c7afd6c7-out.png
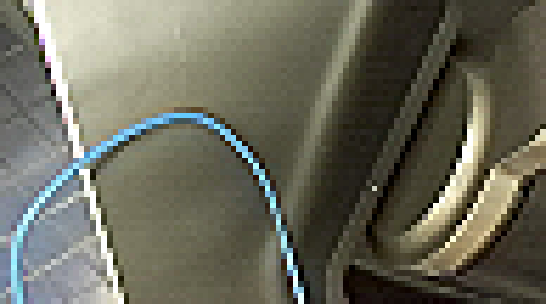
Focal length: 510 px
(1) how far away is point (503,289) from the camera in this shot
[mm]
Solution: ~243 millimetres
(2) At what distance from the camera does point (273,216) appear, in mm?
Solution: ~289 millimetres
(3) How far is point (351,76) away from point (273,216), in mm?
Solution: ~91 millimetres
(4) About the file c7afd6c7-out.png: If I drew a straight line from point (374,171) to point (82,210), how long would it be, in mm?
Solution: ~432 millimetres
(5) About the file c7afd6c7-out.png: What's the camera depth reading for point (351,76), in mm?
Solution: ~280 millimetres
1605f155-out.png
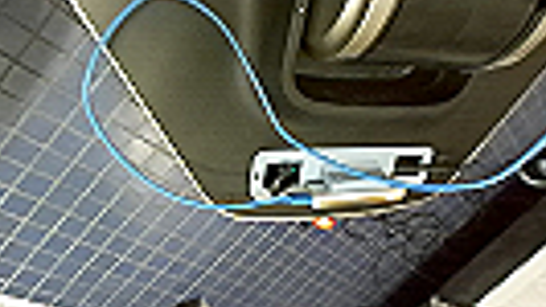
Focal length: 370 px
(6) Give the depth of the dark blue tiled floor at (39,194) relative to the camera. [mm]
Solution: ~623 millimetres
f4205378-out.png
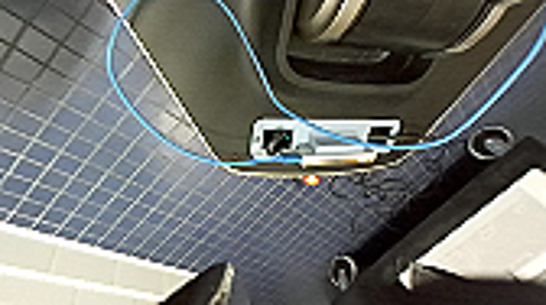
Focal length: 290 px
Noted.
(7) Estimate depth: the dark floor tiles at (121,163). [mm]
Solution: ~669 millimetres
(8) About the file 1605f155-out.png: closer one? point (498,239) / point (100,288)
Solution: Point (100,288)
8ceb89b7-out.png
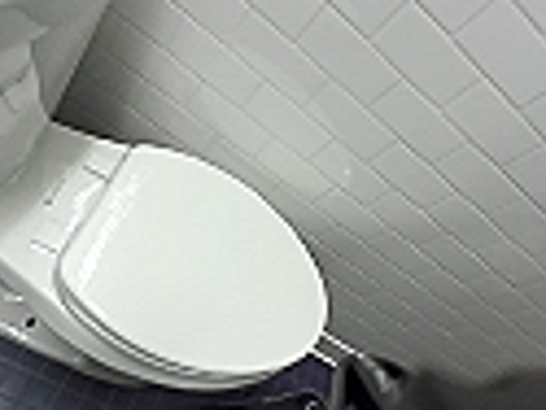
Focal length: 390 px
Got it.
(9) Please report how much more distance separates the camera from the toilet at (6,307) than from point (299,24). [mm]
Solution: ~253 millimetres
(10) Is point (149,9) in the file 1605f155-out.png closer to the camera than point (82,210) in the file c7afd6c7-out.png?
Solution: Yep
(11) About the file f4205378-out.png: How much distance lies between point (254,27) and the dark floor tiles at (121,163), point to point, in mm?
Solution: ~516 millimetres
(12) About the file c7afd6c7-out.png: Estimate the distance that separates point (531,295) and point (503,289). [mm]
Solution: ~17 millimetres
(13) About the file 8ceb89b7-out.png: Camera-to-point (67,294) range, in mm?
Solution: ~507 millimetres
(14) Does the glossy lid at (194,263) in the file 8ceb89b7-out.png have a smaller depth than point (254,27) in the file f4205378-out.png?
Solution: Nope
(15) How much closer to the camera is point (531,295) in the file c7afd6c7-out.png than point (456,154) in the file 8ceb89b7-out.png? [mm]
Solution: 380 millimetres
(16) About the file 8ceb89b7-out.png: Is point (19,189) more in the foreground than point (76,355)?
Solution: Yep
